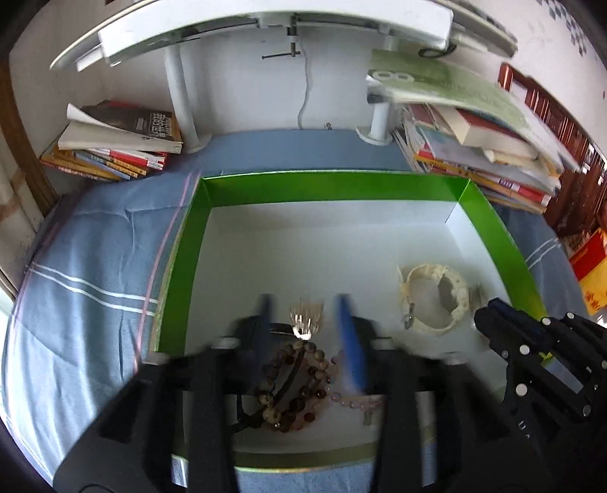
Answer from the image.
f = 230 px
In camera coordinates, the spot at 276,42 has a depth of 29.0 centimeters.
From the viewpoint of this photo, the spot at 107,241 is 23.1 centimeters away.
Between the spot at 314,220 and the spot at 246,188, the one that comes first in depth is the spot at 246,188.
